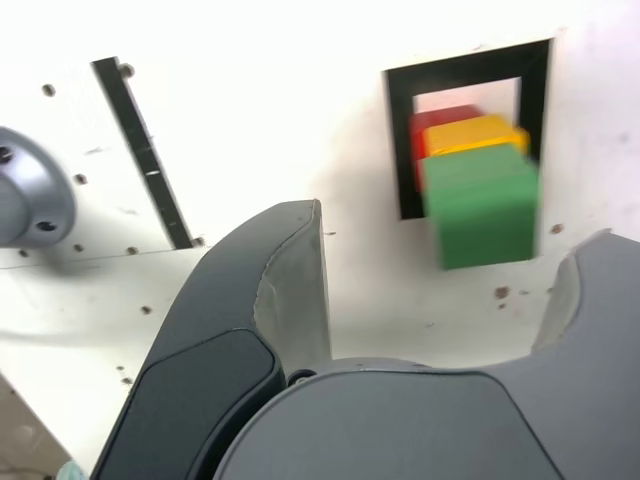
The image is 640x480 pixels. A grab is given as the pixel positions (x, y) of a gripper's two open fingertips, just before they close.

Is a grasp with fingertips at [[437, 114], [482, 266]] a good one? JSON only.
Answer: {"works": true}

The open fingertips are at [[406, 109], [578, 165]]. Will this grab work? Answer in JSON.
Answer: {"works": false, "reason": "slips"}

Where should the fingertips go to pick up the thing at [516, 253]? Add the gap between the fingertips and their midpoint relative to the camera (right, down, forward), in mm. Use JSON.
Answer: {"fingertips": [[399, 205], [543, 180]], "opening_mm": 65, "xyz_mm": [72, -22, 184]}

